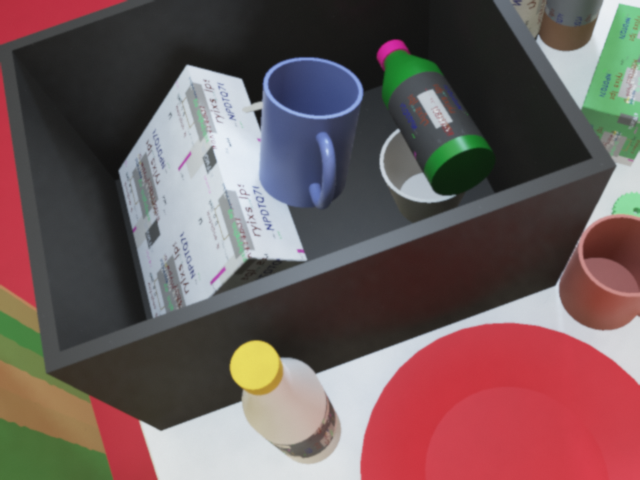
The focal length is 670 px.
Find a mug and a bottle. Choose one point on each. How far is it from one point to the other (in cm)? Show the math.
Mug: pixel (307, 135), depth ≈ 51.0 cm
Bottle: pixel (433, 122), depth ≈ 57.3 cm
Gap across the image ≈ 10.8 cm
Depth gap = 57.3 − 51.0 = 6.3 cm
Total distance = √(gap across the image² + depth gap²) = √(10.8² + 6.3²) = 12.5 cm
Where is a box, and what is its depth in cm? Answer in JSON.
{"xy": [204, 196], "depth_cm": 57.9}
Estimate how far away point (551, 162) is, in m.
0.524
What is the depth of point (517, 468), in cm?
57.8
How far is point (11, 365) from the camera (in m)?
1.047
